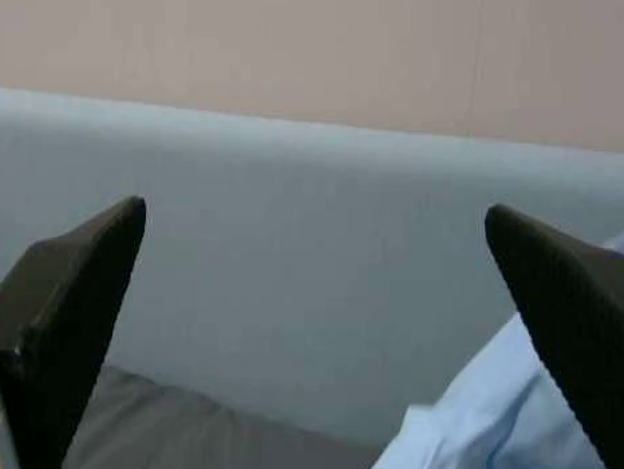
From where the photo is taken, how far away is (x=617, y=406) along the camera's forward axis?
8.9 centimetres

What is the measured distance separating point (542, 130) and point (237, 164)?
1.644 ft

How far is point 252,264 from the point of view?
2.396 feet

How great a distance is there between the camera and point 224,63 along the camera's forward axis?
0.76 m

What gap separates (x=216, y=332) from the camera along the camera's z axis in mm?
770

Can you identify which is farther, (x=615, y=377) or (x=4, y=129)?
(x=4, y=129)

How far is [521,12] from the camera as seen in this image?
2.286 feet

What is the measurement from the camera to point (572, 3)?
686 millimetres

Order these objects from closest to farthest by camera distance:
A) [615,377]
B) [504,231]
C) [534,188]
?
[615,377] → [504,231] → [534,188]

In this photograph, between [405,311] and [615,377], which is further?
[405,311]

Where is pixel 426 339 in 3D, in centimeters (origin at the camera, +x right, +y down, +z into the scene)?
(17.9, 12.4, 70.5)

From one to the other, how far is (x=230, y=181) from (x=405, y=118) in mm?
309

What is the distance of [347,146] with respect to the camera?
26.28 inches

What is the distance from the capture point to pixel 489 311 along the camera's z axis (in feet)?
2.22

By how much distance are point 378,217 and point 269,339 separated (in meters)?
0.25

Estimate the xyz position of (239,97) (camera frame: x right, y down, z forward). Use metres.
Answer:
(-0.133, -0.186, 0.772)

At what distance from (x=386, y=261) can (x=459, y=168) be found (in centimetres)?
15.1

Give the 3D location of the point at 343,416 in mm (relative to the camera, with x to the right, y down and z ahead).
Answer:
(52, 232, 756)

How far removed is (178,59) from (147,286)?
0.31 metres

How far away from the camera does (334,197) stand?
68.4cm

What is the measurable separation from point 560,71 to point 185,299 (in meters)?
0.68

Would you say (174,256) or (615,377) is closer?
(615,377)

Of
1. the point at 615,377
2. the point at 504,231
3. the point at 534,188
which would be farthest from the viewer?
the point at 534,188
